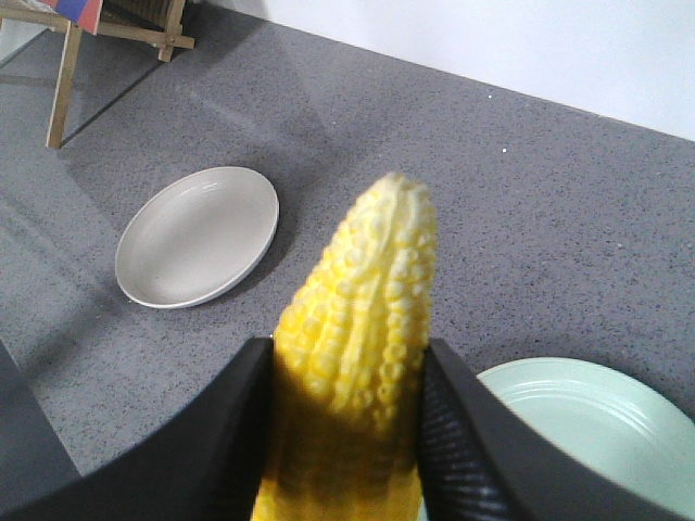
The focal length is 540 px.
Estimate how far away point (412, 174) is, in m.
0.581
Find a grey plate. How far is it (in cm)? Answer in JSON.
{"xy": [197, 232], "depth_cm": 61.4}
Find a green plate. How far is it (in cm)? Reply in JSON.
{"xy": [586, 424], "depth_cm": 37.2}
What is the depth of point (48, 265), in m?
0.671
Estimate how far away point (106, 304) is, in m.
0.599
